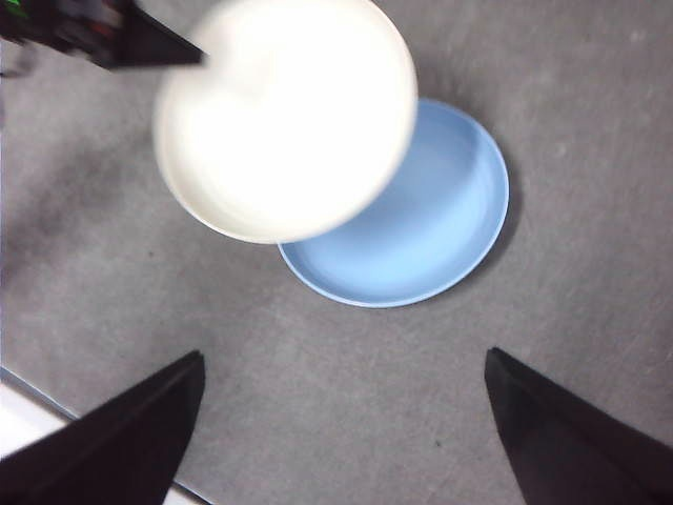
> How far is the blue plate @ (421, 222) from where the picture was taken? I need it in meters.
roughly 0.404 meters
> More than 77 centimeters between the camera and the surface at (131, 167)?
no
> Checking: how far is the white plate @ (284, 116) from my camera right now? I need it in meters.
roughly 0.366 meters
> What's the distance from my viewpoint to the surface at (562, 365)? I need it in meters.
roughly 0.335 meters
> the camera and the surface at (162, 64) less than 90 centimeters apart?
yes
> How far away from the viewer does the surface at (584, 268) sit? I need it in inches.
roughly 14.2 inches
